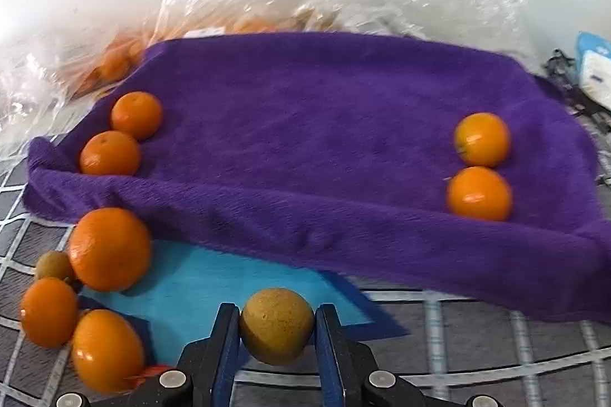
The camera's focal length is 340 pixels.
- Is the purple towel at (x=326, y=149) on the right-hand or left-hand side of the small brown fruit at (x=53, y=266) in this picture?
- Right.
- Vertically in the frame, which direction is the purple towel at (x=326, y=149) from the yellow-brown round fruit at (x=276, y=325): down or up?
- Up.
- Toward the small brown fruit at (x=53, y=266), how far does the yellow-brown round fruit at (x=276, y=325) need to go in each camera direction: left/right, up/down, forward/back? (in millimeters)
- Left by 120 mm / up by 10 mm / forward by 49 mm.
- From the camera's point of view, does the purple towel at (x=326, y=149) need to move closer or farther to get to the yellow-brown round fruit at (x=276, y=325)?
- Closer.
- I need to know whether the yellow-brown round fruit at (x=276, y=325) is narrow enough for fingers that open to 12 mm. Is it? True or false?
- False.
